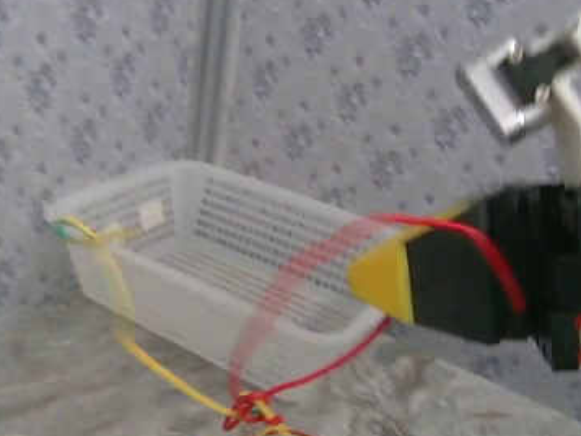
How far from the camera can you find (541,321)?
0.258 m

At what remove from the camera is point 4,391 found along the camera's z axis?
1.745 feet

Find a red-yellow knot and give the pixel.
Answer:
(254, 410)

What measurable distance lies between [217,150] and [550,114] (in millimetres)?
621

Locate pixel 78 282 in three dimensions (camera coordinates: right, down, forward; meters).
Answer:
(-0.248, 0.075, 0.725)

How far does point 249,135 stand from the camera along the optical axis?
82.9cm

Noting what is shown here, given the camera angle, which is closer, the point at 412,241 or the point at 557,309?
the point at 557,309

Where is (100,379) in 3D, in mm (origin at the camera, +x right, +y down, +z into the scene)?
(-175, 149, 569)

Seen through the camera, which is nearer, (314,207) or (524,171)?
(524,171)

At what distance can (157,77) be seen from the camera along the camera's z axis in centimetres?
74.6

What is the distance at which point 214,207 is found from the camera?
0.821 m

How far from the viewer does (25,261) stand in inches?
25.60

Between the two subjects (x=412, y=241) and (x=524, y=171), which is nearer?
(x=412, y=241)

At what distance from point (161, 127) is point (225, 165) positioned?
0.360ft

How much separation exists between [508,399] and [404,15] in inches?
16.06

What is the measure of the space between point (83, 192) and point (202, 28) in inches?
9.98

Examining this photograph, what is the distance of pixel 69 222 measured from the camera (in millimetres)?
613

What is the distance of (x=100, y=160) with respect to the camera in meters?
0.705
